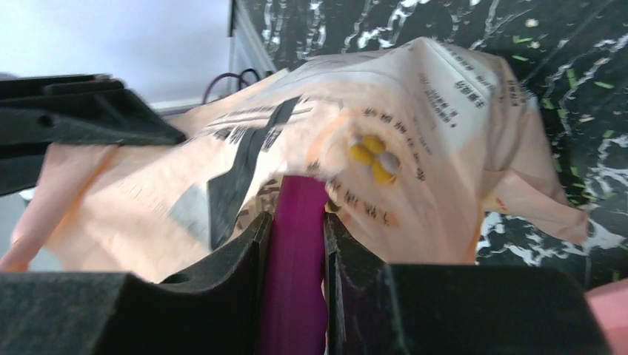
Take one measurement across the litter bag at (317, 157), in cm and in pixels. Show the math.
Real span ~ 25.9 cm
Edge pixels: (102, 170), (548, 144)
Span in the image = sqrt((548 - 102)**2 + (170 - 144)**2) = 447 px
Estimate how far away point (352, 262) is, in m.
0.09
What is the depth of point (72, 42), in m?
0.60
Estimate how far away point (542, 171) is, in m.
0.19
